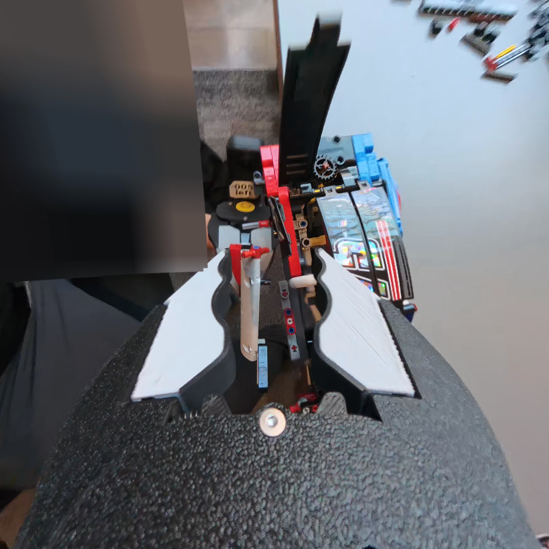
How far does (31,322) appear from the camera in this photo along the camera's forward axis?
0.999 feet

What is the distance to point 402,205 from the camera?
0.761 ft

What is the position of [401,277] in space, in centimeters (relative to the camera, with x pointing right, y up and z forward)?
(8.5, -0.2, 15.4)

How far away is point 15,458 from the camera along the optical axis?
0.25m

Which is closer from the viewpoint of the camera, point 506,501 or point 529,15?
point 506,501

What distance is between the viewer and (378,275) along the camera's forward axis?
0.503 ft

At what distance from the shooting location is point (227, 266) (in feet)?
0.39

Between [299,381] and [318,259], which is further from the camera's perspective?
[299,381]

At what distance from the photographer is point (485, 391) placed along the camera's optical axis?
8.89 inches

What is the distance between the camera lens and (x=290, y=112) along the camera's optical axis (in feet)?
0.37

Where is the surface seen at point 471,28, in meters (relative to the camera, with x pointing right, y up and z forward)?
(0.211, 0.264, 0.247)

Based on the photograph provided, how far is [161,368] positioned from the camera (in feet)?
0.22

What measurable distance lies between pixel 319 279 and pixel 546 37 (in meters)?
0.40

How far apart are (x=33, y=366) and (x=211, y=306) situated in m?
0.35

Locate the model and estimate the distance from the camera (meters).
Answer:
[350,225], 0.158 meters

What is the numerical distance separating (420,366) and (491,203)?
0.27 metres

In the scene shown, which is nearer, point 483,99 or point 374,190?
point 374,190

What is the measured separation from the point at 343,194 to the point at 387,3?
249 mm

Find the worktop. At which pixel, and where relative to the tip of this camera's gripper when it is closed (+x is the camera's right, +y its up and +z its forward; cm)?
(460,178), offset (19.2, 8.5, 8.5)
